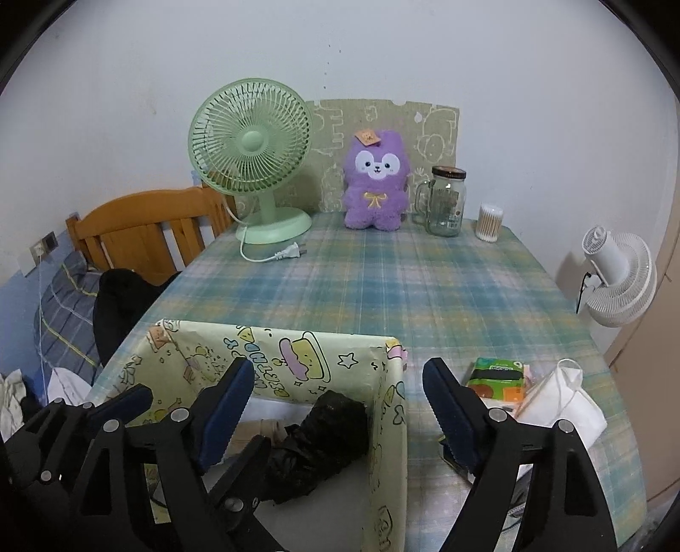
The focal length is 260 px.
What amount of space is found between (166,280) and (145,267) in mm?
106

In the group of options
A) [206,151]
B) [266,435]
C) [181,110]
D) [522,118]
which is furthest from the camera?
[181,110]

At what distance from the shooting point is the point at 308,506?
0.146 metres

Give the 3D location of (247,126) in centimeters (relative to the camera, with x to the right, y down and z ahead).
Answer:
(-14.4, -26.6, 33.9)

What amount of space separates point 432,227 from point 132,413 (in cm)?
54.9

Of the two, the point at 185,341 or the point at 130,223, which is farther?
the point at 130,223

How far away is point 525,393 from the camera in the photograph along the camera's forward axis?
6.80 inches

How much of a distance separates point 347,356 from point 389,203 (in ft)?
1.323

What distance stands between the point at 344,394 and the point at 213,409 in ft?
0.434

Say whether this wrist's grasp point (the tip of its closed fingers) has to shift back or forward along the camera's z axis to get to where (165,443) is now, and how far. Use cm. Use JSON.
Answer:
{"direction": "back", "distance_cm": 7.4}

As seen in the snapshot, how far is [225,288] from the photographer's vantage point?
388mm

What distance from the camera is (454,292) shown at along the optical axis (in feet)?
1.171

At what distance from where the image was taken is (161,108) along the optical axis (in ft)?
1.517

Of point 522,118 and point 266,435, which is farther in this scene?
point 522,118

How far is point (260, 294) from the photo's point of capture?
14.64 inches

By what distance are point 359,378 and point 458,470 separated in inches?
4.86

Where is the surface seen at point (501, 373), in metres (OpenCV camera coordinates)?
(0.148, 0.074, 0.196)

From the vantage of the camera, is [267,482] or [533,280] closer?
[267,482]

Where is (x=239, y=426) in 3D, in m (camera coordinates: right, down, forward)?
(-0.081, 0.110, 0.186)

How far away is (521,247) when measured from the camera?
0.471m

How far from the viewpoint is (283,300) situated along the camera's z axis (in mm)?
358

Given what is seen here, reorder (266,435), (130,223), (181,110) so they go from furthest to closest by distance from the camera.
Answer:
(130,223) > (181,110) > (266,435)

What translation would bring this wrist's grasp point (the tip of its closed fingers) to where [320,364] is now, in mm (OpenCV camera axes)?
(-13, 13, 48)

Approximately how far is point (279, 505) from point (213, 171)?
0.461 metres

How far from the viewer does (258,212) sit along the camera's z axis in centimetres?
59.3

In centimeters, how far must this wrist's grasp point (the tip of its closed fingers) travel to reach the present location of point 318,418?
6.8

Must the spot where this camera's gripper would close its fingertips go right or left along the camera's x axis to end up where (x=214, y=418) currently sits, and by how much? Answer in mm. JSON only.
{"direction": "left", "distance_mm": 40}
